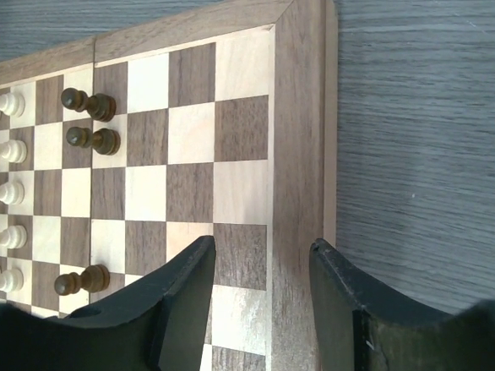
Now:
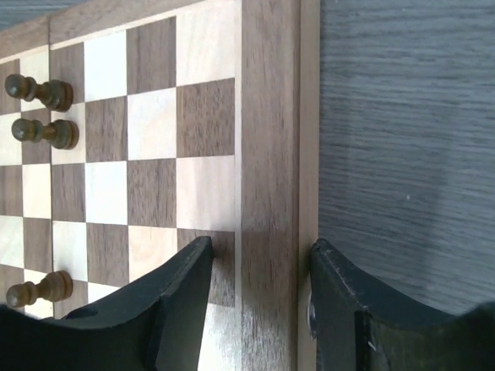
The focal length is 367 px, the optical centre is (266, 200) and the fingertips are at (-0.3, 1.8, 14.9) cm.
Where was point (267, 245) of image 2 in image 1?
[296, 235]
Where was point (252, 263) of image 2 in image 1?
[282, 250]
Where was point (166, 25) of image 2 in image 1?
[207, 50]
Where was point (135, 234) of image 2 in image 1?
[173, 229]
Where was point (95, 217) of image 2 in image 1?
[134, 215]
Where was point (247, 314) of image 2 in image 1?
[276, 296]
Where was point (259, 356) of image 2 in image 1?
[288, 331]
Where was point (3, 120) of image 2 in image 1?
[44, 129]
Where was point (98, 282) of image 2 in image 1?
[135, 274]
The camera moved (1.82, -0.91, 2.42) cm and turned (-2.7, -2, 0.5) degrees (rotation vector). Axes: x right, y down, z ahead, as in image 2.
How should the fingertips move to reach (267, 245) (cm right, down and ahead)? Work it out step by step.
Same point in image 1: (296, 235)
Lens distortion: small
Without the rotation = (296, 235) rotated by (2.7, 2, -0.5) degrees = (309, 217)
Parallax in x = 309 - 267 = 42 px
Pixels from centre = 309 - 266 = 43 px
Depth = (focal length × move right - pixels from centre × move ahead) / parallax = (367 × 1.82 - 43 × 2.42) / 42 = (667.94 - 104.06) / 42 = 563.88 / 42 = 13.4 cm
Right of the camera = (x - centre x) × depth / focal length = (267 - 266) × 13.4 / 367 = 0.0 cm
Down from the camera = (y - centre y) × depth / focal length = (245 - 200) × 13.4 / 367 = 1.6 cm
Offset = (right, down, depth) - fingertips = (0.0, 1.6, 13.4) - (-0.3, 1.8, 14.9) = (0.3, -0.2, -1.5) cm
Would closing now pinch that exact spot? maybe
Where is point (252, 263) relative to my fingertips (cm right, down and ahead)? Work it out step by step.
Same point in image 1: (282, 250)
Lens distortion: small
Without the rotation = (282, 250) rotated by (2.7, 2, -0.5) degrees = (295, 232)
Parallax in x = 295 - 252 = 43 px
Pixels from centre = 295 - 266 = 29 px
Depth = (focal length × move right - pixels from centre × move ahead) / parallax = (367 × 1.82 - 29 × 2.42) / 43 = (667.94 - 70.18) / 43 = 597.76 / 43 = 13.9 cm
Right of the camera = (x - centre x) × depth / focal length = (252 - 266) × 13.9 / 367 = -0.5 cm
Down from the camera = (y - centre y) × depth / focal length = (263 - 200) × 13.9 / 367 = 2.4 cm
Offset = (right, down, depth) - fingertips = (-0.5, 2.4, 13.9) - (-0.3, 1.8, 14.9) = (-0.2, 0.6, -1.0) cm
Would closing now pinch that exact spot? yes
